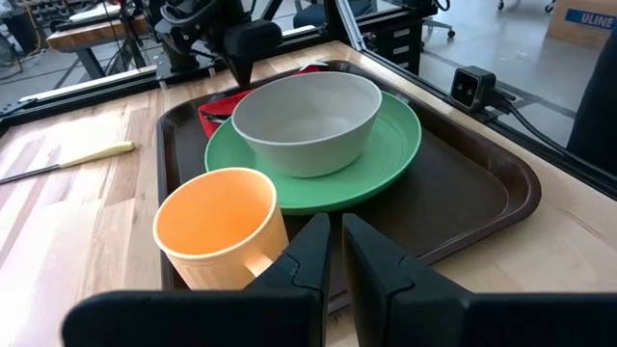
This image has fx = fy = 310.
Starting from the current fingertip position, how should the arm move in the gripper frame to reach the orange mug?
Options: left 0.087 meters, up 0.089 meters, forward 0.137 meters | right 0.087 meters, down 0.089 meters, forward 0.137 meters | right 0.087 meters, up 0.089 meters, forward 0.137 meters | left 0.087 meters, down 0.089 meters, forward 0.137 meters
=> left 0.087 meters, down 0.089 meters, forward 0.137 meters
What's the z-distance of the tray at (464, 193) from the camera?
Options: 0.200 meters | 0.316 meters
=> 0.316 meters
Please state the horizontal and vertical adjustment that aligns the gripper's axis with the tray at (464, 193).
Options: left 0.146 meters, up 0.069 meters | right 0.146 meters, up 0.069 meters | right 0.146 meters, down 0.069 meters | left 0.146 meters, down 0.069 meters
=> right 0.146 meters, down 0.069 meters
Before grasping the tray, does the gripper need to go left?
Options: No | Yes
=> No
